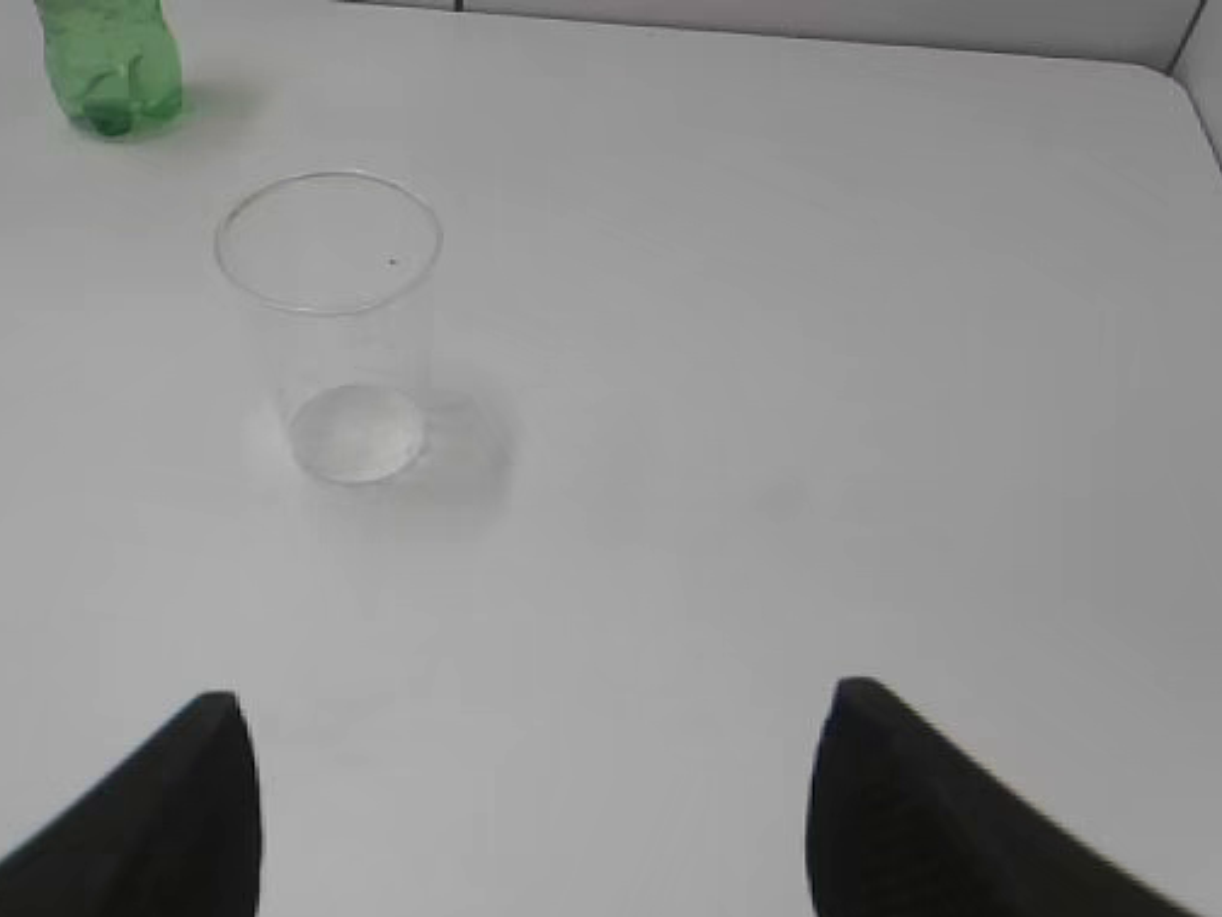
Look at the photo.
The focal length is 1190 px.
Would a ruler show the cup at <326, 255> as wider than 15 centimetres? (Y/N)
N.

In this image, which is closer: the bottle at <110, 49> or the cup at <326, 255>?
The cup.

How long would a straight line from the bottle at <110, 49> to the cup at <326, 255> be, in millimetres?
198 millimetres.

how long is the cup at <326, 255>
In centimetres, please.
10.8 centimetres.

